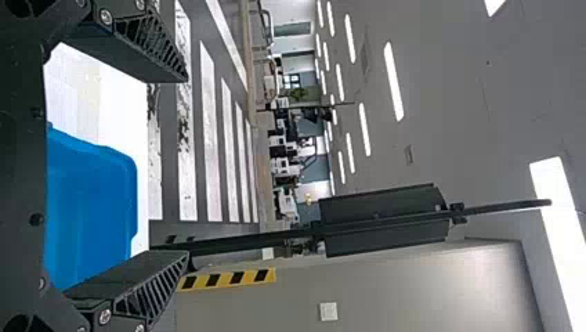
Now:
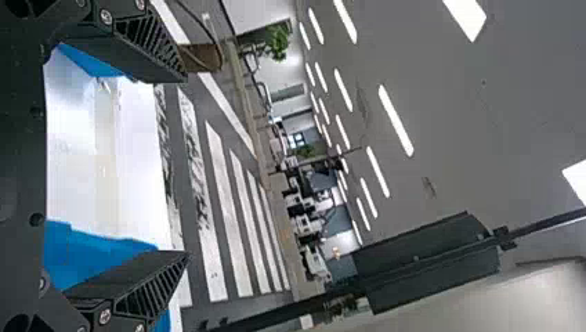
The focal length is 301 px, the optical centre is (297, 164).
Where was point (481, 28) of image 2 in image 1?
[502, 4]
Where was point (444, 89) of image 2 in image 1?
[448, 60]
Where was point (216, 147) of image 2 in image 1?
[207, 72]
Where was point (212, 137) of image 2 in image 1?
[204, 61]
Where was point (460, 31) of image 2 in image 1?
[482, 3]
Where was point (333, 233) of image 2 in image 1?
[310, 180]
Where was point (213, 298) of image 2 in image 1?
[183, 217]
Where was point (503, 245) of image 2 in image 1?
[455, 219]
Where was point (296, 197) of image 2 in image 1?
[280, 138]
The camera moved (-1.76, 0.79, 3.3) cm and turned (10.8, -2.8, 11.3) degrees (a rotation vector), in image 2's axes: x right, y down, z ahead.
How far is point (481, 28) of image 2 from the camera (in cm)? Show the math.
In image 1: (502, 4)
Lens distortion: small
With the camera's turn undone = (502, 4) rotated by (-10.8, 2.8, -11.3) degrees = (476, 32)
Parallax in x = 476 - 481 = -5 px, too small to triangulate
Depth by eye ≈ 236.8 cm
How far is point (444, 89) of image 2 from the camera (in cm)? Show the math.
In image 1: (448, 60)
Lens distortion: small
With the camera's turn undone = (448, 60) rotated by (-10.8, 2.8, -11.3) degrees = (441, 91)
Parallax in x = 441 - 444 = -3 px, too small to triangulate
Depth by eye ≈ 319.8 cm
